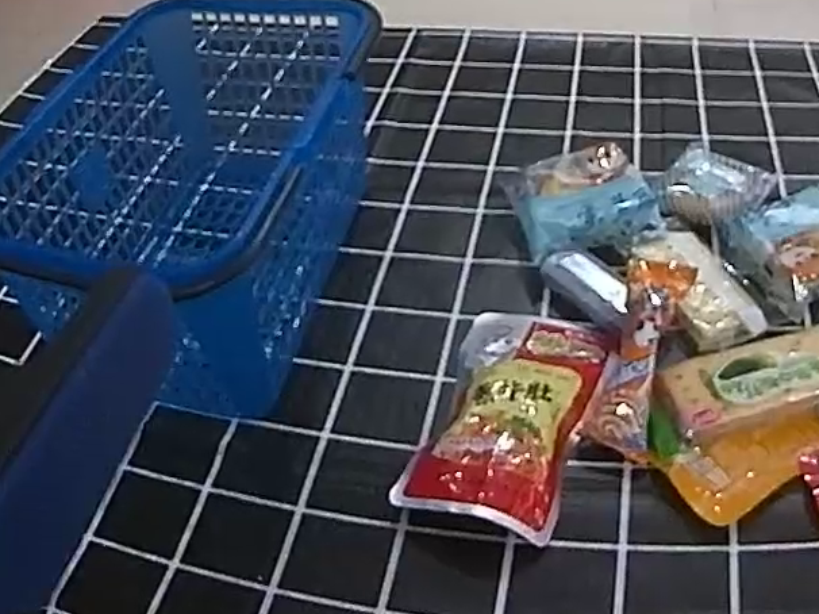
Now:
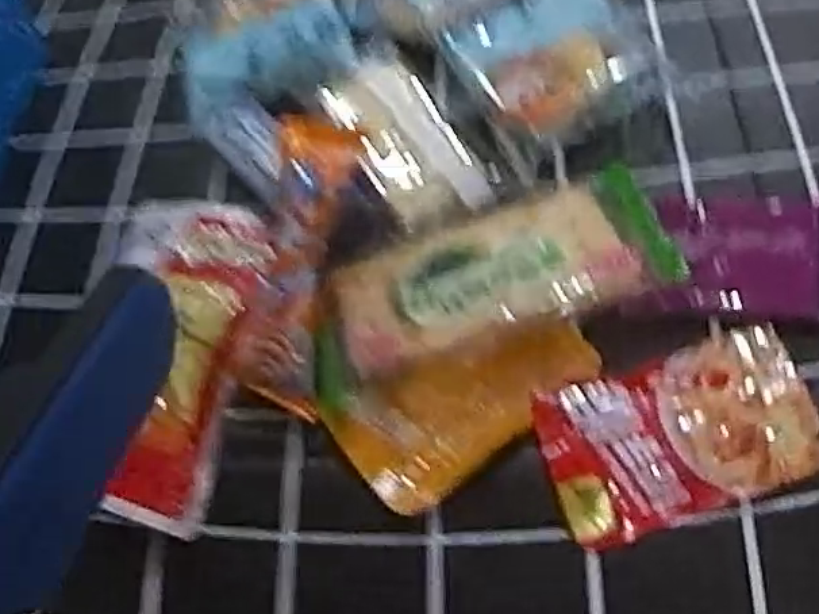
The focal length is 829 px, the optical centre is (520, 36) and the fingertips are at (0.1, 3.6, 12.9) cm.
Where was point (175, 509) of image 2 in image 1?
[539, 524]
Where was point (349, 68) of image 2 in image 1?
[658, 230]
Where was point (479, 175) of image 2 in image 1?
[757, 312]
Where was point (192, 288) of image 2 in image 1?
[543, 371]
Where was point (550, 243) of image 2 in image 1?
[815, 358]
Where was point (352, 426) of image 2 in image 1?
[678, 470]
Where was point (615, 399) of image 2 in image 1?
out of view
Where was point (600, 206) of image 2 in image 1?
out of view
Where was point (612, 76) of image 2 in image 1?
out of view
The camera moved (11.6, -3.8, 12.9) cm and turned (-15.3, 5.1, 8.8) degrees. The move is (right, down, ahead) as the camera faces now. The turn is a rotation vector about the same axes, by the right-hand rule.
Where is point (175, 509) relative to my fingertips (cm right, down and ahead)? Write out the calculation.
Match in image 1: (539, 524)
Lens distortion: too large to triangulate
Depth by eye ≈ 22.2 cm
Right of the camera ≈ -11.3 cm
Down from the camera ≈ 15.5 cm
From the fingertips = (right, down, depth) - fingertips = (-11.3, 15.5, 22.2) - (0.1, 3.6, 12.9) = (-11.4, 11.9, 9.3) cm
If I closed now, would that point be between the fingertips? no
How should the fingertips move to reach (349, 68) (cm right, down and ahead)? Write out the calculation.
Match in image 1: (658, 230)
Lens distortion: small
With the camera's turn undone = (658, 230) rotated by (15.3, -5.1, -8.8) degrees = (591, -12)
Parallax in x = 591 - 349 = 242 px
Pixels from centre = 591 - 520 = 71 px
Depth = (focal length × move right - pixels from centre × move ahead) / parallax = (829 × 11.6 - 71 × 12.9) / 242 = (9616.4 - 915.9) / 242 = 8700.5 / 242 = 36.0 cm
Right of the camera = (x - centre x) × depth / focal length = (349 - 520) × 36.0 / 829 = -7.4 cm
Down from the camera = (y - centre y) × depth / focal length = (68 - 36) × 36.0 / 829 = 1.4 cm
From the fingertips = (right, down, depth) - fingertips = (-7.4, 1.4, 36.0) - (0.1, 3.6, 12.9) = (-7.5, -2.2, 23.1) cm
If I closed now, would that point be between the fingertips? no
